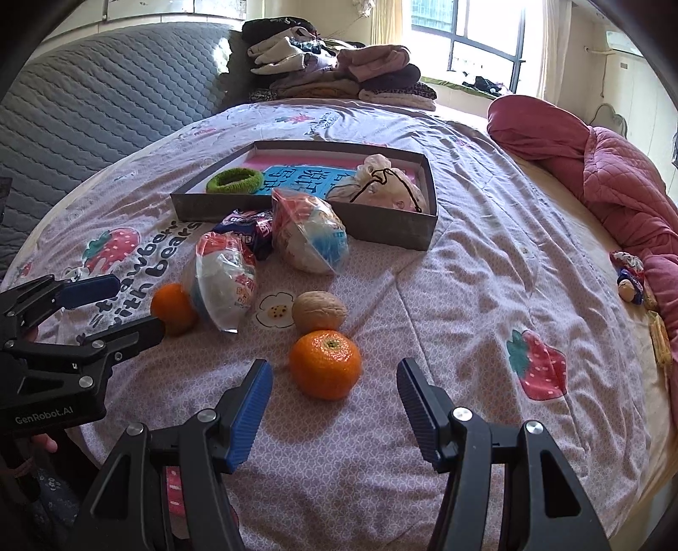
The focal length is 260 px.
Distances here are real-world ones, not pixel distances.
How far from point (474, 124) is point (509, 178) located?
0.683 m

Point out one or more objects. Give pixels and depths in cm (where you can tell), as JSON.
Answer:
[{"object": "grey quilted headboard", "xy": [106, 110]}, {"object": "green ring", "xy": [234, 180]}, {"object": "pink quilt", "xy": [615, 178]}, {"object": "blue snack pack", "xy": [250, 225], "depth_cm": 19.8}, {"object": "walnut", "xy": [319, 312], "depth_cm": 15.2}, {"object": "grey tray", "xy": [394, 231], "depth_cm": 22.6}]

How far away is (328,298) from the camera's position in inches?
6.23

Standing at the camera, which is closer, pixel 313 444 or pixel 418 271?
pixel 313 444

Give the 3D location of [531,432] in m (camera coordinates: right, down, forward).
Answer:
(0.063, 0.044, 0.058)

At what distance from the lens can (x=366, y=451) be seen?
12.0 cm

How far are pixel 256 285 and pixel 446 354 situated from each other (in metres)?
0.135

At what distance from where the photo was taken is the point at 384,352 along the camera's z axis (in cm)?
16.2

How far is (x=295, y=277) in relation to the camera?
0.648 ft

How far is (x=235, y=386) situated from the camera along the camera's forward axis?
139mm

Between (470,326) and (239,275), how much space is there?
0.160 m

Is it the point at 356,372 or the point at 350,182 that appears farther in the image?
the point at 350,182

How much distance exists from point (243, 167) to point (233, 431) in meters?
0.415

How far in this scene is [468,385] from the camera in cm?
13.9

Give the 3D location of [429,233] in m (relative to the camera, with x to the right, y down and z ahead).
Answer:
(0.084, -0.057, 0.220)

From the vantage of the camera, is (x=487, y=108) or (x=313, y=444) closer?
(x=313, y=444)

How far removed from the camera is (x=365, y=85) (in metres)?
0.938

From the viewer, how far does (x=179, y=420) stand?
11.9 centimetres
